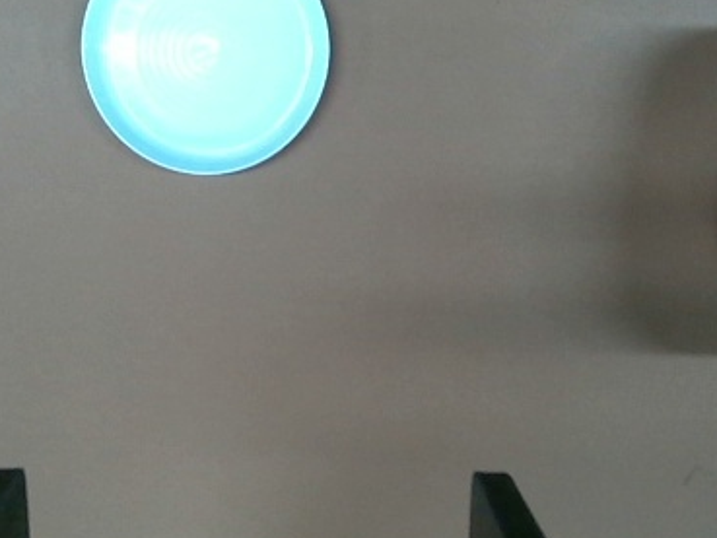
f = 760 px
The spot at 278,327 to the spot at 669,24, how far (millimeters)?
roughly 382 millimeters
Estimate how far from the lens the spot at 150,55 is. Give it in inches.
roughly 21.8 inches
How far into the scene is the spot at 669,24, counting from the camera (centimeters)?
roughly 58.3 centimeters
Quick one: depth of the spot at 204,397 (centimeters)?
roughly 62.0 centimeters
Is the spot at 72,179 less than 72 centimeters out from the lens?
yes
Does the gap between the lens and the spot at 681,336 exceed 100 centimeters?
no
